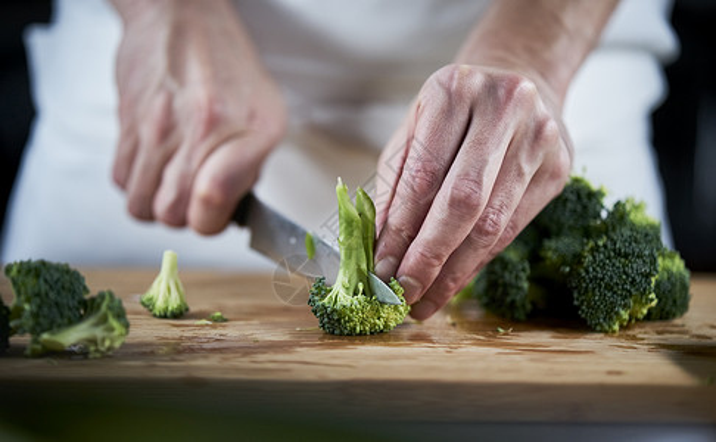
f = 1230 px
Input: Ignore everything else; how wide is the knife at [293, 246], in inches? Tell me briefly.
Output: Close to 1.0 inches.
Input: The knife at [293, 246] vs the broccoli stem at [349, 251], which is nearer the lens? Tell me briefly.
Output: I'd say the broccoli stem.
Input: If you measured the broccoli stem at [349, 251] with a tape, what would you get along its longest side, in inches? Tell me briefly.
Output: Around 2.5 inches long.
Input: Work out how far the small broccoli piece at [354, 277] is from the camera's viewpoint. (Unit: inches) Tell me briefly.
Output: Estimated at 26.3 inches.
